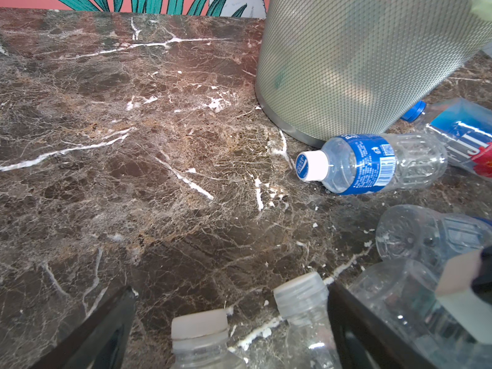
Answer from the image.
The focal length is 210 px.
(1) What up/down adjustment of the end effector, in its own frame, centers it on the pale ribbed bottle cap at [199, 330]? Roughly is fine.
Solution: down by 6 centimetres
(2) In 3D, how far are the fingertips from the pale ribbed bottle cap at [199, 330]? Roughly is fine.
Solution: roughly 6 centimetres
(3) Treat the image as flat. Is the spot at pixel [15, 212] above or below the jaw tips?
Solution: above
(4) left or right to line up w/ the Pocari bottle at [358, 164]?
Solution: right
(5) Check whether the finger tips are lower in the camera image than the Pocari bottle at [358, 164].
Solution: yes
